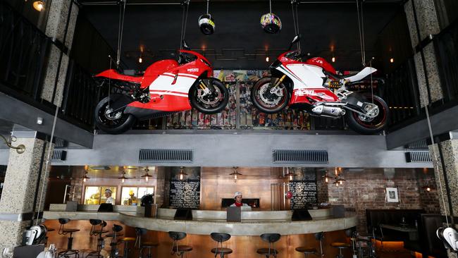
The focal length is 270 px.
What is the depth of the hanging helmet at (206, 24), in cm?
428.5
